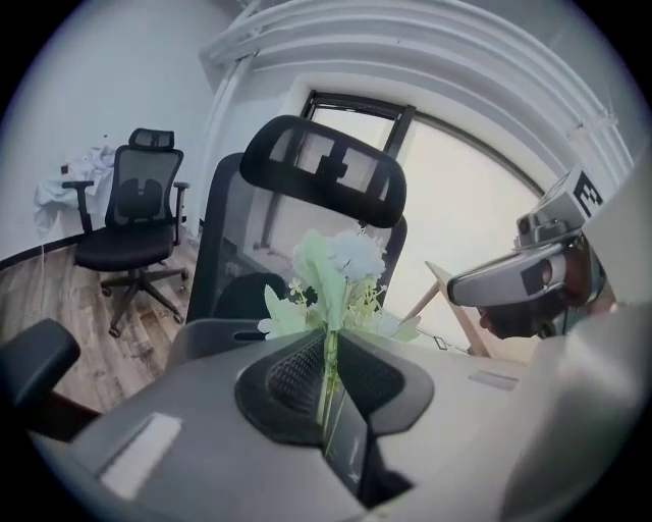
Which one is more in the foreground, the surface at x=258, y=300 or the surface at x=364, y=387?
the surface at x=364, y=387
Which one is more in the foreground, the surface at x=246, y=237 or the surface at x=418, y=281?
the surface at x=246, y=237
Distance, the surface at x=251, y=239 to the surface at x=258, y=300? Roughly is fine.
5 inches
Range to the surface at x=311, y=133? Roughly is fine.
10 inches
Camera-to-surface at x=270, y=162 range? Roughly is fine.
10 inches
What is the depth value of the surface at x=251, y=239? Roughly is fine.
11 inches
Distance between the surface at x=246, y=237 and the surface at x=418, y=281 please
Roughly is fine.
52 inches
